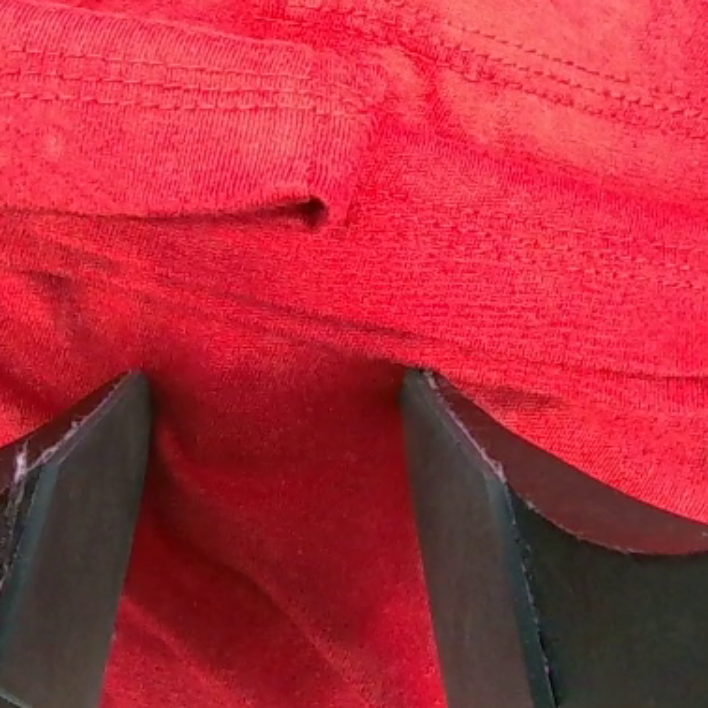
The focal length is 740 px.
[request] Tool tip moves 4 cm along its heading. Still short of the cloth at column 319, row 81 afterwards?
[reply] No.
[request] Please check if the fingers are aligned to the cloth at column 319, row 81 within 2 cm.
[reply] No.
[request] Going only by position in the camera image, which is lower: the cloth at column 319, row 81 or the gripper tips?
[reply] The gripper tips.
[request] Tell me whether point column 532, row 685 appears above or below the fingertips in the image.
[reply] Below.
